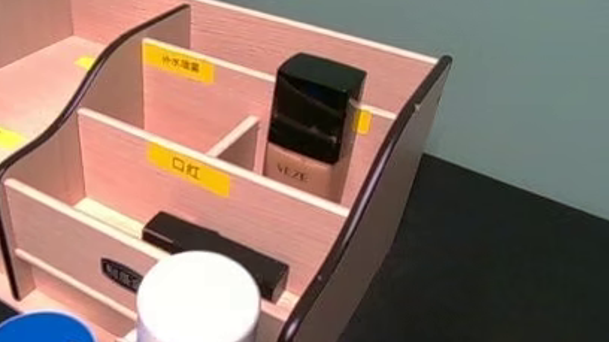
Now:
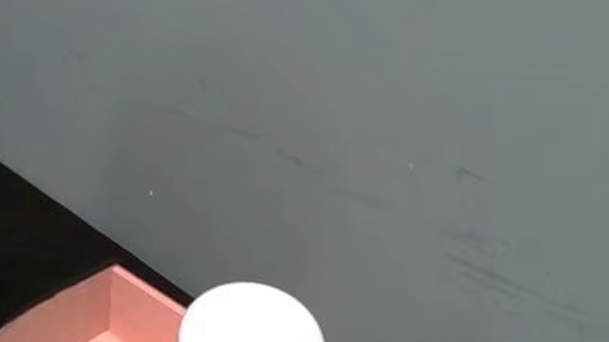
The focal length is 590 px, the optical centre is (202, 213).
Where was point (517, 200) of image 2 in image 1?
out of view
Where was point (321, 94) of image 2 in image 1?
out of view
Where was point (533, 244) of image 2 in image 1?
out of view
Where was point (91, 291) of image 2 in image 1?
out of view
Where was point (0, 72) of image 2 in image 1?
out of view
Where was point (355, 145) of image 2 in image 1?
out of view
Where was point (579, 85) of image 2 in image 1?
out of view
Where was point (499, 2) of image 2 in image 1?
out of view
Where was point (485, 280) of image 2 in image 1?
out of view
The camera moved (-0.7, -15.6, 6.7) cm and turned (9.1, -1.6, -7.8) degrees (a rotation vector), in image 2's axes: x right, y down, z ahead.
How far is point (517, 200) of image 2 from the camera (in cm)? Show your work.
Same point in image 1: out of view, so can't triangulate
Depth by eye ≈ 36.1 cm
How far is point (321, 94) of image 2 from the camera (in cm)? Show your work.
Same point in image 1: out of view, so can't triangulate
Depth by eye ≈ 42.9 cm
